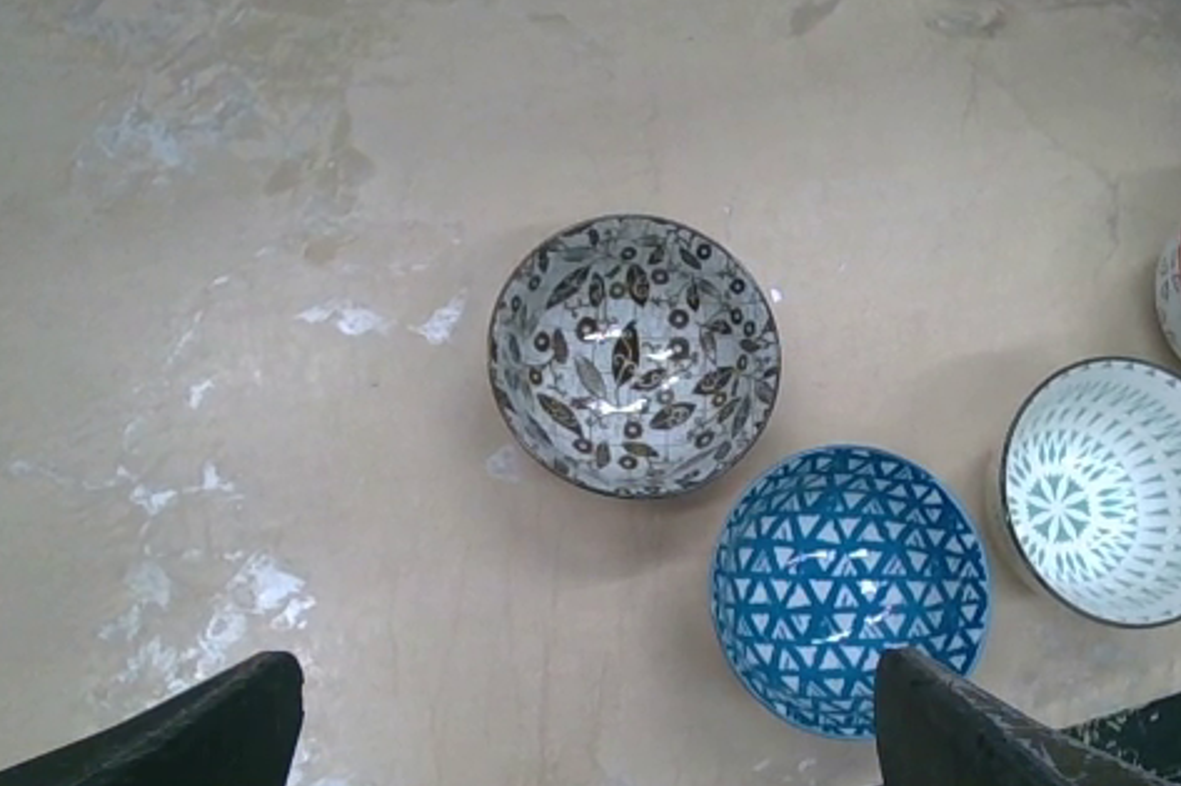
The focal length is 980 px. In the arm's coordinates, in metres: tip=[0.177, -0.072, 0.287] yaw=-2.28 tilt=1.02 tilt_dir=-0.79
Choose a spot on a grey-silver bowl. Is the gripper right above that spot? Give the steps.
Grey-silver bowl: pixel (635, 355)
Where the gripper would land: (525, 683)
Offset right in the picture ≈ 0.046 m
Offset up in the picture ≈ 0.145 m
Picture right, in the arm's axes = (cos(yaw), sin(yaw)) = (cos(-2.28), sin(-2.28)) = (-0.651, -0.759)
Picture up, in the arm's axes = (-sin(yaw), cos(yaw)) = (0.759, -0.651)
Move = offset right × picture right + offset up × picture up = 0.046 × (-0.651, -0.759) + 0.145 × (0.759, -0.651) = (0.080, -0.129) m
Goal = tip + move = (0.177, -0.072) + (0.080, -0.129) = (0.257, -0.201) m
Length of the move = √(0.080² + (-0.129)²) = 0.152 m
Lined up (within 0.02 m)? 0.152 ≥ 0.02, so no
